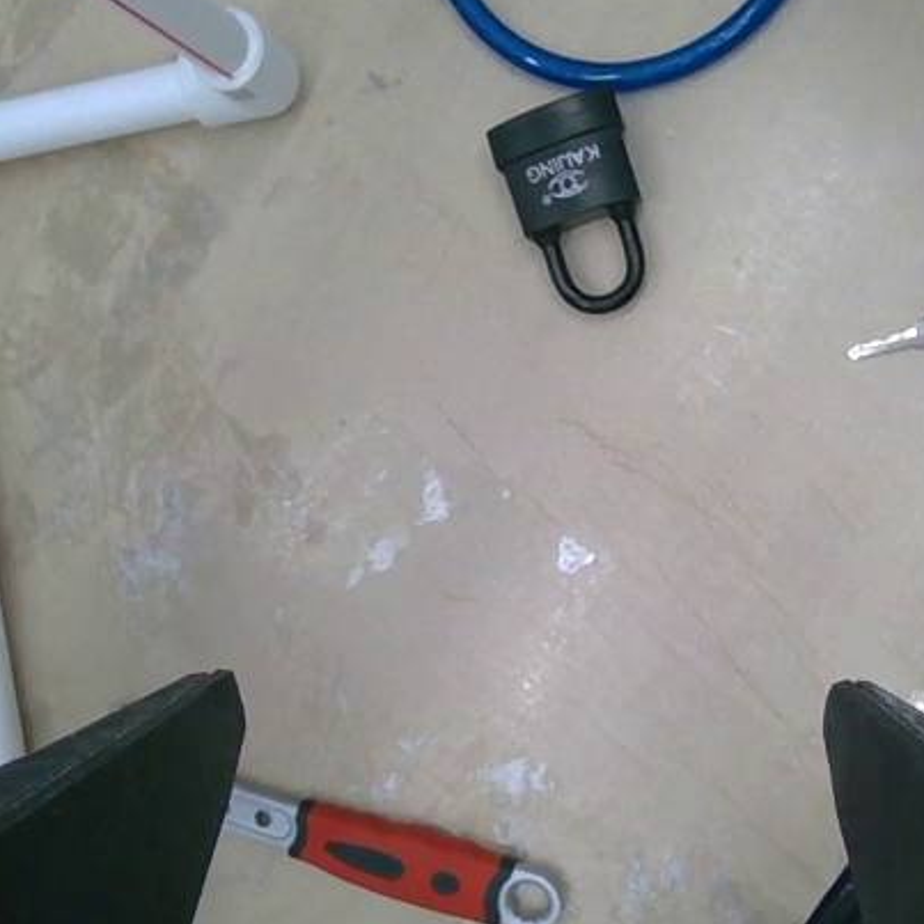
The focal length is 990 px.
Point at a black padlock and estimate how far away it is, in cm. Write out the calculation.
Pixel: (562, 163)
Edges: (546, 107), (621, 306)
Size in the image = √((621 − 546)² + (306 − 107)²) = 213 px
Physical size ≈ 8.7 cm
Depth = focal length × physical size ÷ size in the image = 990 × 8.7 ÷ 213 = 40.4 cm
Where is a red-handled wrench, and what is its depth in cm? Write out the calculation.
Pixel: (413, 863)
Edges: (383, 896), (405, 823)
Size in the image = √((405 − 383)² + (896 − 823)²) = 76 px
Physical size ≈ 3.6 cm
Depth = focal length × physical size ÷ size in the image = 990 × 3.6 ÷ 76 = 46.9 cm
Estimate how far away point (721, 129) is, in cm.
42.3
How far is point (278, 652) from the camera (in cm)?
48.0
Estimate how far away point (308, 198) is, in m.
0.457
